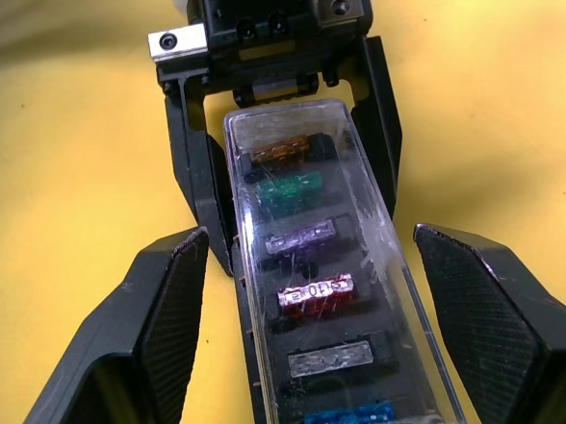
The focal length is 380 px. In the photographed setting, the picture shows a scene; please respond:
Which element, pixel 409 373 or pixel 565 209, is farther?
pixel 565 209

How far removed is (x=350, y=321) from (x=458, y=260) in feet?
0.095

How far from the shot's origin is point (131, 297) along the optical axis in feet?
0.219

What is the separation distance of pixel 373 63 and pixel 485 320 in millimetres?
89

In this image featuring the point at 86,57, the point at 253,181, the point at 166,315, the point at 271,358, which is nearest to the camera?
the point at 166,315

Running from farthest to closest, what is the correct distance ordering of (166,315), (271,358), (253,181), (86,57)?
(86,57), (253,181), (271,358), (166,315)

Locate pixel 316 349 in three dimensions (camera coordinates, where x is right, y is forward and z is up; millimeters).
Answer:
(8, 91, -33)

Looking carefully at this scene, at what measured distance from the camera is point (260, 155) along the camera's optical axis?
0.385 feet

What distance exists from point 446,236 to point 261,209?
1.97 inches

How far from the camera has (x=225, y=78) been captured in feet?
0.443

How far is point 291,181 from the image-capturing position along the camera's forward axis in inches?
4.48

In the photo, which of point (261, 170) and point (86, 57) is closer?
point (261, 170)

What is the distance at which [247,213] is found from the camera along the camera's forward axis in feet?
0.359

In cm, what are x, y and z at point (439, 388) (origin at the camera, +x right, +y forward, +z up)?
(3.2, 7.7, -3.6)

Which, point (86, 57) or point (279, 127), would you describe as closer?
point (279, 127)

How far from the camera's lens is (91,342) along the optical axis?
0.061m

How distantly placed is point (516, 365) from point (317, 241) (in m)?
0.053

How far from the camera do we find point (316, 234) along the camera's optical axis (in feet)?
0.345

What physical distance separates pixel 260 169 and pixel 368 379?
0.212ft

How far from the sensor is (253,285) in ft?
0.324

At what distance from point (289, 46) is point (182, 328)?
0.297 feet

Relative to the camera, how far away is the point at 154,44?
122 millimetres

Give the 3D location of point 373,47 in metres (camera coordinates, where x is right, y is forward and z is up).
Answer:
(0.031, 0.128, 0.057)
